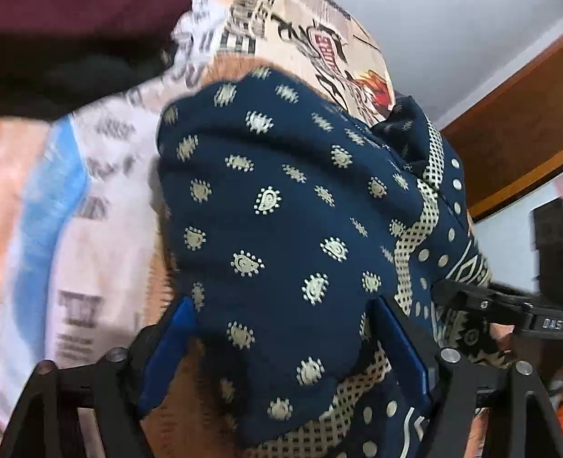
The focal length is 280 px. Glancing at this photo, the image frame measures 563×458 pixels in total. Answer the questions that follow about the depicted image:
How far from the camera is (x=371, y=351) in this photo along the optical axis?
3.97 inches

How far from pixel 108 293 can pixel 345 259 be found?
0.120 m

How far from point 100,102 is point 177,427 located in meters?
0.215

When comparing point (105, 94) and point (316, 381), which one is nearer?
point (316, 381)

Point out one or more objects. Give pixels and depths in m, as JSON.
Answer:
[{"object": "bedsheet", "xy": [70, 214], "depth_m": 0.132}, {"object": "navy garment", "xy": [284, 214], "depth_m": 0.111}]

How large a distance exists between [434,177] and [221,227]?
0.128 m

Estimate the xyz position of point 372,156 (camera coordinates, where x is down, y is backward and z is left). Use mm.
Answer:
(-36, -133, -46)

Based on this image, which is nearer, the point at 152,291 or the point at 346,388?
the point at 346,388

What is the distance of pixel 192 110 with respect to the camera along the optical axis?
0.133 meters

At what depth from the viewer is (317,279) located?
4.09 inches

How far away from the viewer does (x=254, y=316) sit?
99 millimetres

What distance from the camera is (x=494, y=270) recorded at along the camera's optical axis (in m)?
0.993

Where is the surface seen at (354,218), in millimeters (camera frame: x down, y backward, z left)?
(-5, -127, -34)

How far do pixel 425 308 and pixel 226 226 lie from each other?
129 millimetres

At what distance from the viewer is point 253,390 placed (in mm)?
90

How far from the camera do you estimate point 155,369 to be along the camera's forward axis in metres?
0.071

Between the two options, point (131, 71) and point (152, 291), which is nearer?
point (152, 291)

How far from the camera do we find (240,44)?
26.0 centimetres
